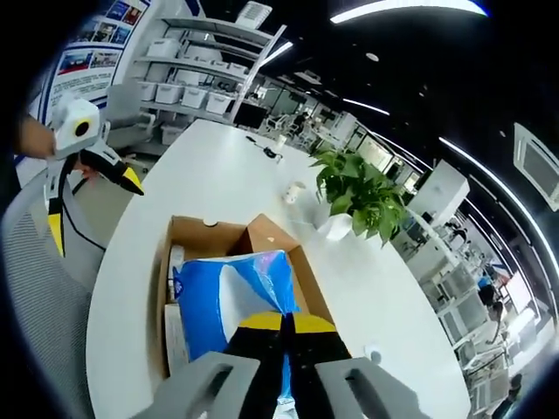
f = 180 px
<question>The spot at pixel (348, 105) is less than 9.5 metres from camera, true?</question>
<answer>Yes</answer>
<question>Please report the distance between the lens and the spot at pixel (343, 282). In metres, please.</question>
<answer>~0.51 metres</answer>
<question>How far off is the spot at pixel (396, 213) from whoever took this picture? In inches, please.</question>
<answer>~20 inches</answer>
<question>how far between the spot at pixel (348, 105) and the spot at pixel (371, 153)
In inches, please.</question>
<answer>~77 inches</answer>
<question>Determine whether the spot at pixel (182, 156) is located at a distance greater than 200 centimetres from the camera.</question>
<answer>No</answer>
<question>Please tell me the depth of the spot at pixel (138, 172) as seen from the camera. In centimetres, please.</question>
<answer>~143 centimetres</answer>
